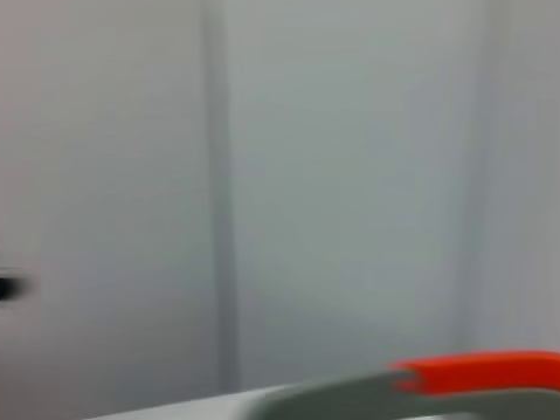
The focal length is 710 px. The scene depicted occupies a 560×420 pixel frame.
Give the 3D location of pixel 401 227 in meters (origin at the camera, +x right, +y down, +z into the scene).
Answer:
(0.137, 0.020, 0.800)

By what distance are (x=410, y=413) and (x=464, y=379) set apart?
0.043 meters

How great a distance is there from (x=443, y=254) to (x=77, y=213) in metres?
0.411

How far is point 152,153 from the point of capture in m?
0.719

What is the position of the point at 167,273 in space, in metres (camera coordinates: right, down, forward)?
(-0.123, 0.069, 0.769)

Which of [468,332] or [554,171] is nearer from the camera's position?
[554,171]

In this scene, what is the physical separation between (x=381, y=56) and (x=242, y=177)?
18.7 centimetres

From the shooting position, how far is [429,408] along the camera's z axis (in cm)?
46.8

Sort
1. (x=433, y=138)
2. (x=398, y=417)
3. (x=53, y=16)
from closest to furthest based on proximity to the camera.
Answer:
1. (x=398, y=417)
2. (x=53, y=16)
3. (x=433, y=138)

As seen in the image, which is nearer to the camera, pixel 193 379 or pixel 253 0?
pixel 253 0

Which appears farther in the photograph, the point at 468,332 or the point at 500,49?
the point at 468,332

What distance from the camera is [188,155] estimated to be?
28.65 inches

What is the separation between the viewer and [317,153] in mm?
750

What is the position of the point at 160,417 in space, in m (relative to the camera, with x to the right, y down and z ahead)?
(-0.120, 0.209, 0.707)

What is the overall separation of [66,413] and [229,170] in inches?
13.12

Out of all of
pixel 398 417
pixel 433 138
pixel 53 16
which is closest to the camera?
pixel 398 417

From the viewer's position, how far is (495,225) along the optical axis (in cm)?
78.7

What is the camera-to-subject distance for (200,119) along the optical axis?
717 mm

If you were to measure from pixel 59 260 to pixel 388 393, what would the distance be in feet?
1.361

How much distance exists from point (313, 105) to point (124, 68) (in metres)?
0.191

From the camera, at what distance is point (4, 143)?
67.8cm

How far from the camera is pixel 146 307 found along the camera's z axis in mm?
777

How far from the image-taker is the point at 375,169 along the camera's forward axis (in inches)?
30.20
